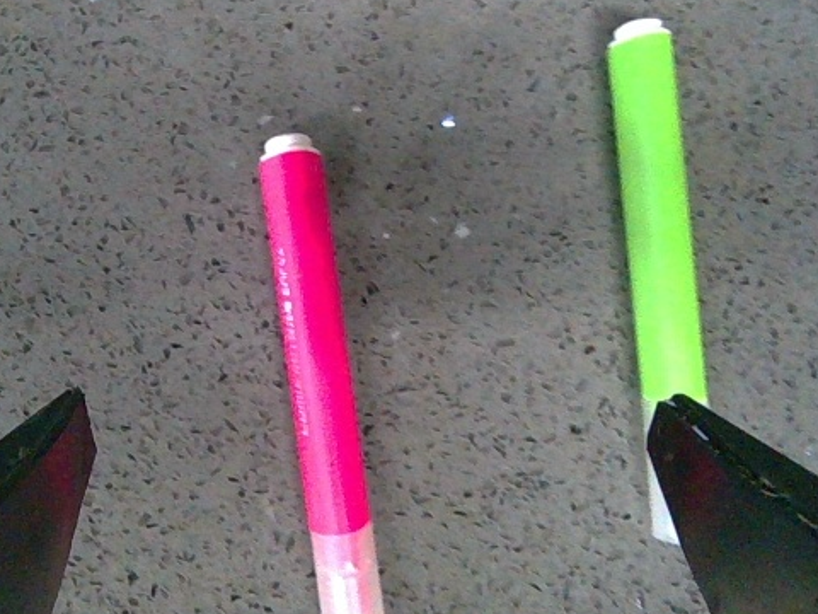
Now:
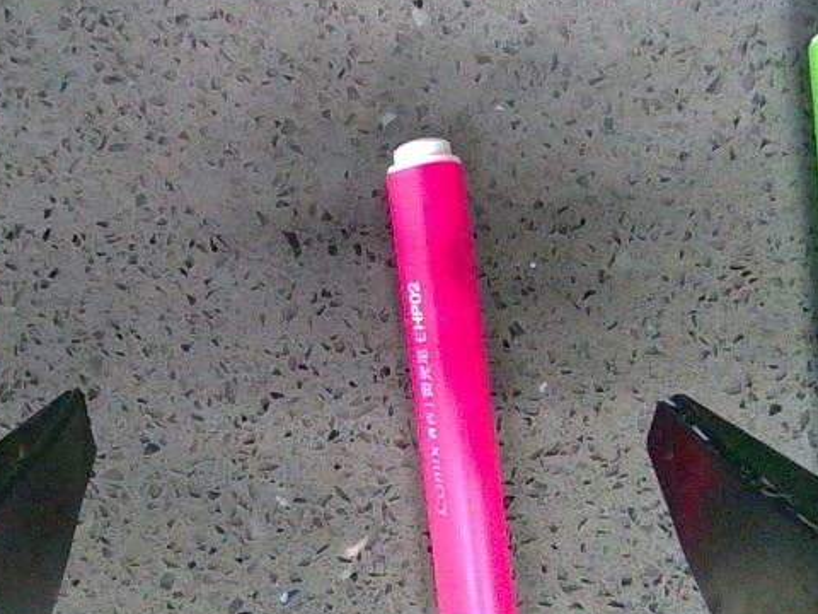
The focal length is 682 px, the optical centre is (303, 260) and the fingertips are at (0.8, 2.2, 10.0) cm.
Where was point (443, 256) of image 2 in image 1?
[305, 231]
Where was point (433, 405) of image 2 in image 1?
[297, 354]
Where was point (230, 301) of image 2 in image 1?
[138, 270]
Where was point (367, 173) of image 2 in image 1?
[247, 164]
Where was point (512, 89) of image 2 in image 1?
[366, 93]
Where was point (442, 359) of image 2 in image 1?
[304, 317]
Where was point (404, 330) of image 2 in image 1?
[276, 292]
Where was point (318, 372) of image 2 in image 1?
[209, 326]
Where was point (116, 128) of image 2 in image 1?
[44, 133]
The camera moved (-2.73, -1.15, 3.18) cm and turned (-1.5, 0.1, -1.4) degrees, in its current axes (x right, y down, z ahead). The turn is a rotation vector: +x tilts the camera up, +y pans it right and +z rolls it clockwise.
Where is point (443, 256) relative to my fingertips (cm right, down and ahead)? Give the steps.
Match in image 1: (305, 231)
Lens distortion: small
Corrected for the turn = (305, 231) rotated by (1.5, -0.1, 1.4) degrees = (305, 213)
Parallax in x = 305 - 443 = -138 px
Pixels from centre = 305 - 303 = 2 px
Depth = (focal length * move right - pixels from centre * move ahead) / parallax = (682 * (-2.73) - 2 * 3.18) / (-138) = (-1861.86 - 6.36) / (-138) = -1868.22 / (-138) = 13.5 cm
Right of the camera = (x - centre x) * depth / focal length = (443 - 303) * 13.5 / 682 = 2.8 cm
Down from the camera = (y - centre y) * depth / focal length = (256 - 260) * 13.5 / 682 = -0.1 cm
Offset = (right, down, depth) - fingertips = (2.8, -0.1, 13.5) - (0.8, 2.2, 10.0) = (2.0, -2.3, 3.5) cm
Between the fingers? no
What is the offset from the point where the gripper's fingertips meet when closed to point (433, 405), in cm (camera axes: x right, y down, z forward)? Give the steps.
Match in image 1: (297, 354)
Lens distortion: small
Corrected for the turn = (297, 354) rotated by (1.5, -0.1, 1.4) degrees = (294, 336)
Parallax in x = 294 - 433 = -139 px
Pixels from centre = 294 - 303 = -9 px
Depth = (focal length * move right - pixels from centre * move ahead) / parallax = (682 * (-2.73) - (-9) * 3.18) / (-139) = (-1861.86 - (-28.62)) / (-139) = -1833.24 / (-139) = 13.2 cm
Right of the camera = (x - centre x) * depth / focal length = (433 - 303) * 13.2 / 682 = 2.5 cm
Down from the camera = (y - centre y) * depth / focal length = (405 - 260) * 13.2 / 682 = 2.8 cm
Offset = (right, down, depth) - fingertips = (2.5, 2.8, 13.2) - (0.8, 2.2, 10.0) = (1.7, 0.6, 3.2) cm
Between the fingers? no
